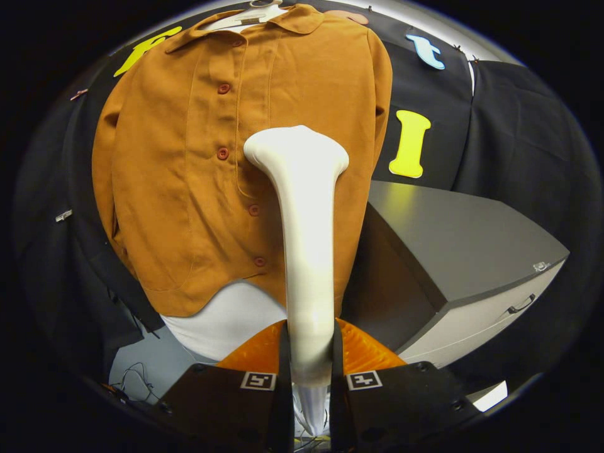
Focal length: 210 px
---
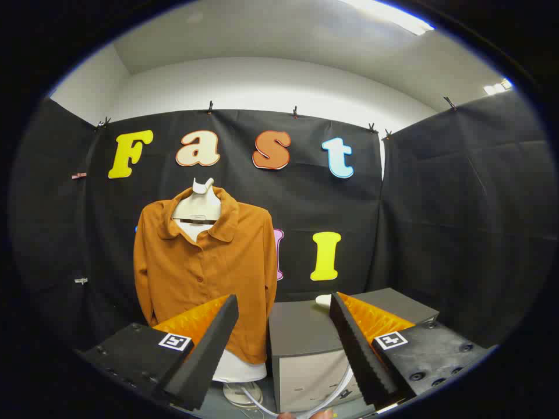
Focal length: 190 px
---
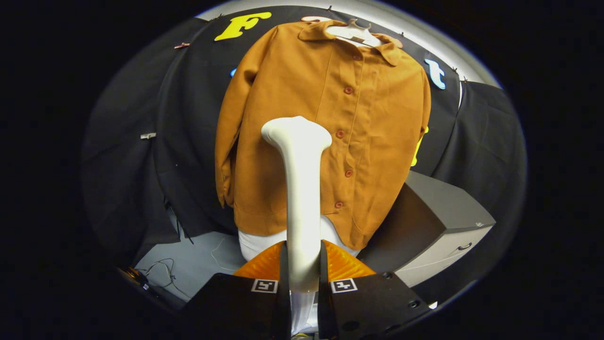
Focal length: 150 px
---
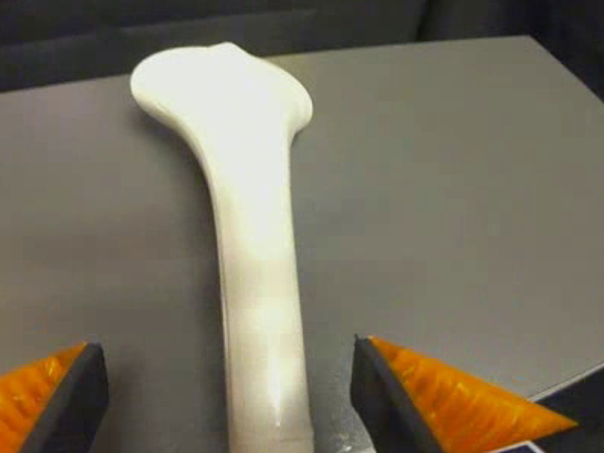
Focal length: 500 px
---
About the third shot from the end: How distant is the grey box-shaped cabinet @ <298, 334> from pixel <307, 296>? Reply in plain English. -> I'd say 603 mm.
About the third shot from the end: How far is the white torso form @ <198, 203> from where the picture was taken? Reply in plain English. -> Depth: 511 mm.
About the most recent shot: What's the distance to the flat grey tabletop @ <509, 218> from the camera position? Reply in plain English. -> 297 mm or so.
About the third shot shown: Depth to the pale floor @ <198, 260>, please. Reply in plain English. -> Maybe 901 mm.
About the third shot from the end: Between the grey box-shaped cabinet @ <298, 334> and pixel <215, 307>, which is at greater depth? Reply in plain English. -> The grey box-shaped cabinet @ <298, 334> sits farther back.
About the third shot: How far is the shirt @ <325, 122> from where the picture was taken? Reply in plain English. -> Its depth is about 266 mm.
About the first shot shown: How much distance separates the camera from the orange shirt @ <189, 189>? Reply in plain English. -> 229 mm or so.
